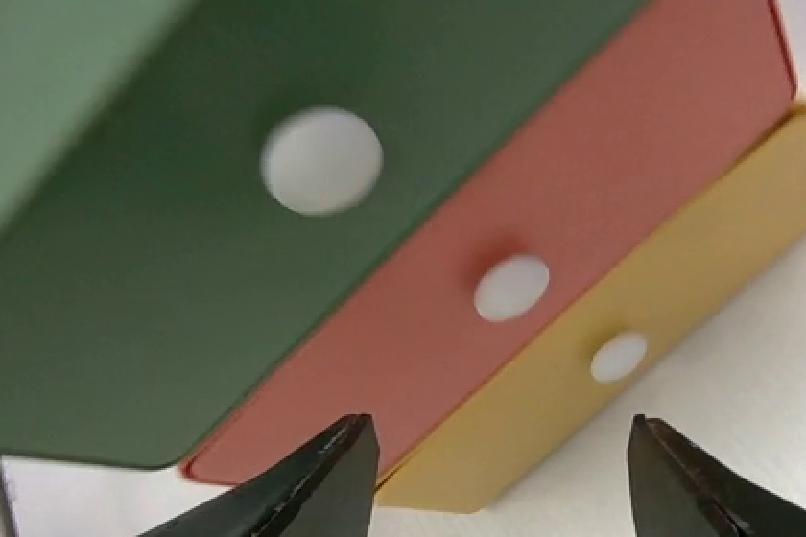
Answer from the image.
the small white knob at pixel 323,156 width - 2.2 cm.
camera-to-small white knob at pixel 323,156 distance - 14.0 cm.
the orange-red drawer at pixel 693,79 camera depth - 18.4 cm.
